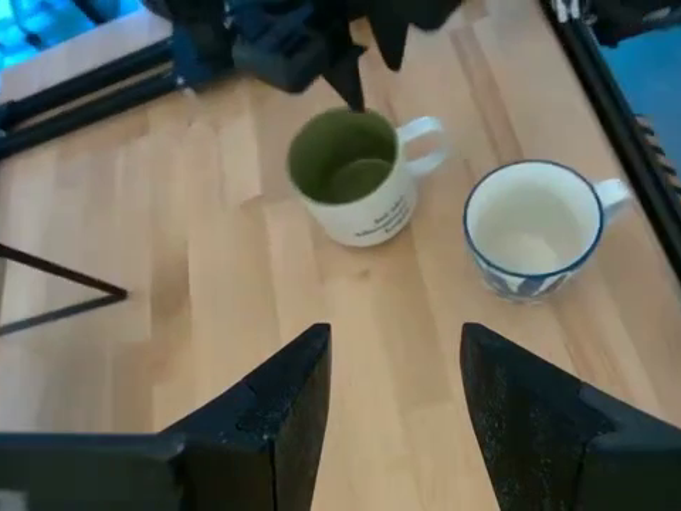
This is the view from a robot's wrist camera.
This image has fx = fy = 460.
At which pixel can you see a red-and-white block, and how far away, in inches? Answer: Can't see any red-and-white block.
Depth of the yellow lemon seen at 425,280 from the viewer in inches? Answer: Yellow lemon not found.
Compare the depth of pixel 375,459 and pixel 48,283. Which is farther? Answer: Pixel 48,283.
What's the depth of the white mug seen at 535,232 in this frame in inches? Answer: 15.3 inches.
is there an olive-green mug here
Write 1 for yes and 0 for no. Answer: 1
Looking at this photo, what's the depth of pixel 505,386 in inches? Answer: 3.1 inches.
